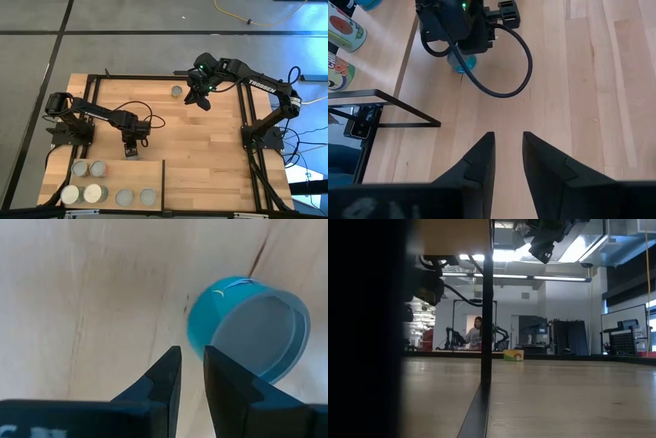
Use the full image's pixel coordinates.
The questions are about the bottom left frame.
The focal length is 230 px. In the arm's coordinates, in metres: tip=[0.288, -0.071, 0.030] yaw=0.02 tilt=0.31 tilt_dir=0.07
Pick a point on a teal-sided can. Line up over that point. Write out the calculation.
Teal-sided can: pixel (250, 335)
Where the gripper would land: (167, 327)
Gap right in the picture ~ 0.044 m
Gap up in the picture ~ -0.002 m
Picture right, in the arm's axes = (cos(yaw), sin(yaw)) = (cos(0.02), sin(0.02)) = (1.000, 0.020)
Picture up, in the arm's axes = (-sin(yaw), cos(yaw)) = (-0.020, 1.000)
Move = gap right * picture right + gap up * picture up = 0.044 * (1.000, 0.020) + (-0.002) * (-0.020, 1.000) = (0.044, -0.001) m
New position = tip + move = (0.288, -0.071) + (0.044, -0.001) = (0.332, -0.072) m
Distance to move = sqrt(0.044**2 + (-0.001)**2) = 0.044 m
Lined up before moving (within 0.02 m)? 0.044 >= 0.02, so no
